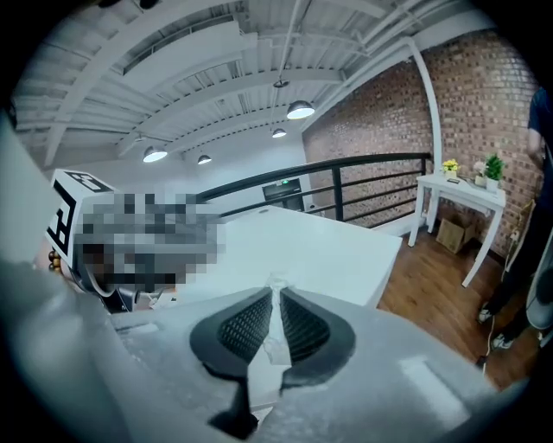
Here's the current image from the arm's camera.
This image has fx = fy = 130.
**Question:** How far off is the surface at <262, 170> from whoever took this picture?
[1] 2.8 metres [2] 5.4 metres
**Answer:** [2] 5.4 metres

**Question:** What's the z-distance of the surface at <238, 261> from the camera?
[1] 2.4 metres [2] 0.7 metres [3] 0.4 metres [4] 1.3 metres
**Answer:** [3] 0.4 metres

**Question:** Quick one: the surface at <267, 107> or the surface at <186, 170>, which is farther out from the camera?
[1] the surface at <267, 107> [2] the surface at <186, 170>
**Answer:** [2] the surface at <186, 170>

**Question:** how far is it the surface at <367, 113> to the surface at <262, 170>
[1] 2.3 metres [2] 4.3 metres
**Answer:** [2] 4.3 metres

